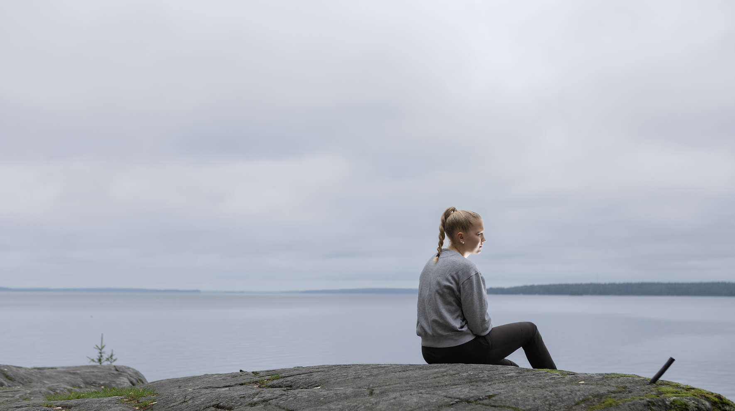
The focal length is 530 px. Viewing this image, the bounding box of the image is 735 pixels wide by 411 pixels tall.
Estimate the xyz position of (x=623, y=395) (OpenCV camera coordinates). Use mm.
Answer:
(1979, 1469, 4062)

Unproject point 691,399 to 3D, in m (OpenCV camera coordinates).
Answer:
(2.44, 1.46, 3.96)

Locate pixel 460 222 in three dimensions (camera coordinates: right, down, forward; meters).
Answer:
(1.02, 0.19, 5.78)

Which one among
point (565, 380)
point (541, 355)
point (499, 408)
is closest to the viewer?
point (499, 408)

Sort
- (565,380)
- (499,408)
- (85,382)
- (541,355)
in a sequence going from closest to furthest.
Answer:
(499,408) < (565,380) < (541,355) < (85,382)

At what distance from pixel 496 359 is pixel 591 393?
1.70 metres

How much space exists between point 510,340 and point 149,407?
3.97 meters

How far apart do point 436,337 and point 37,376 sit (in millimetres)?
8738

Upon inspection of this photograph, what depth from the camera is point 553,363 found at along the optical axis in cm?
564

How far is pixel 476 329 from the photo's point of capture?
5.55 meters

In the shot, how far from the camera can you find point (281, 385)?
5.87 meters

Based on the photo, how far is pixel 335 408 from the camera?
436 cm

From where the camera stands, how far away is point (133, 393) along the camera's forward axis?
22.6 feet

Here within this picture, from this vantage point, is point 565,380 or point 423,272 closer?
point 565,380

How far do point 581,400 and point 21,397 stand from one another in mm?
7363

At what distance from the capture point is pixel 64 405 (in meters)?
5.77

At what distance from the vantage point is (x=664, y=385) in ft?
14.3

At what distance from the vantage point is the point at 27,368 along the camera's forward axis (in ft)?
35.2

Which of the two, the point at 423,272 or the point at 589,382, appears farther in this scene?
the point at 423,272

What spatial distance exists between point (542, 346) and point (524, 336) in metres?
0.40

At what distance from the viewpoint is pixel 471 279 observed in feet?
17.7

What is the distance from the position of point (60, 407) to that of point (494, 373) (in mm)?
4602

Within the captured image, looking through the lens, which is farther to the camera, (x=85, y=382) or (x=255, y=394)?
(x=85, y=382)
